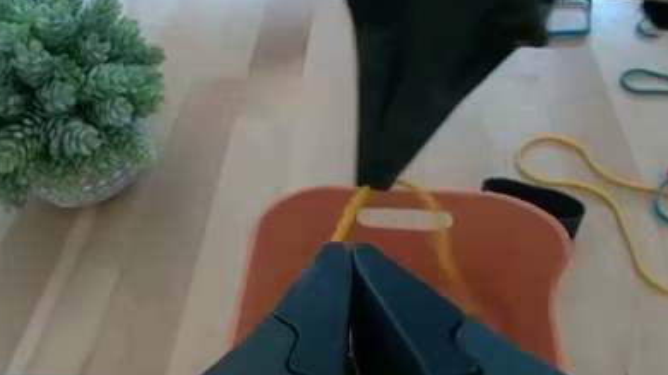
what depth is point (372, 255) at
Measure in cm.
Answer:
Roughly 9.9 cm.
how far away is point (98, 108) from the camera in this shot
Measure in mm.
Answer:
Roughly 303 mm.
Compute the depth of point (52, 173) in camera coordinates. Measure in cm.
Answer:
Roughly 30.5 cm.
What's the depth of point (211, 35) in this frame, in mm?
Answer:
Roughly 504 mm.
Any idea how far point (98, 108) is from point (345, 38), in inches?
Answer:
Roughly 10.0 in.
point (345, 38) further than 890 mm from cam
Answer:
No.
